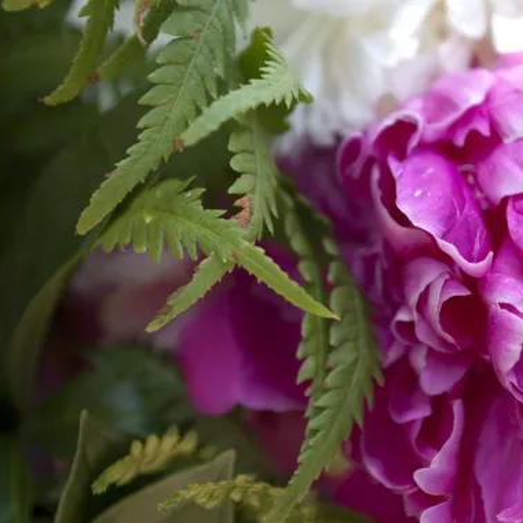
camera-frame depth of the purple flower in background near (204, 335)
36.6 centimetres
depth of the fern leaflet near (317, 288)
32.5 centimetres
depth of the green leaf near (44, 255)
37.0 centimetres
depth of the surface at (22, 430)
38.5 centimetres
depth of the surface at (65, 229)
36.5 centimetres
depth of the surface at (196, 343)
36.7 centimetres
